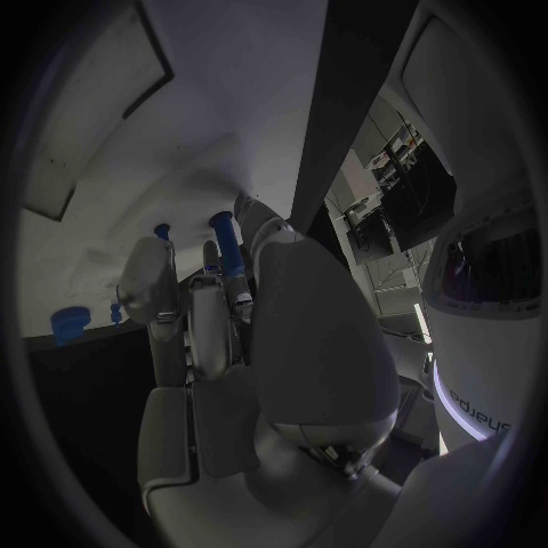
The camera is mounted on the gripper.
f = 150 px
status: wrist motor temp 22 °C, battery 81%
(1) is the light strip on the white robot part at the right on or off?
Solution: it's on
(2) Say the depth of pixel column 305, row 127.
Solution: 90mm
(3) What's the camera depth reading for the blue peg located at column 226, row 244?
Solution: 119mm
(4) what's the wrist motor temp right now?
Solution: the wrist motor is at 22 °C.
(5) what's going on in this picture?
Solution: a grey robot hand is reaching toward a pale surface with some blue pieces on it, with another white robot part and a cluttered room off to the right.
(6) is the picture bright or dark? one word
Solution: dark
